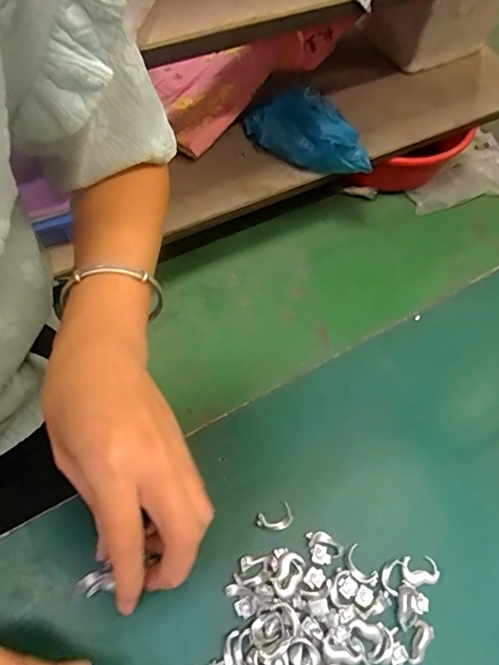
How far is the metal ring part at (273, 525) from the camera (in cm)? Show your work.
Endpoints: (255, 525), (291, 510)
Physical span ≈ 2.1 cm
Span in the image = √((291 - 255)² + (525 - 510)²) = 39 px
Focal length ≈ 480 px
Depth = focal length · physical span / span in the image = 480 · 2.1 / 39 = 25.8 cm
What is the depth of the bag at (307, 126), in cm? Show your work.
Endpoints: (254, 107), (372, 169)
Physical span ≈ 29.5 cm
Span in the image = √((372 - 254)² + (169 - 107)²) = 133 px
Depth = focal length · physical span / span in the image = 480 · 29.5 / 133 = 106.5 cm
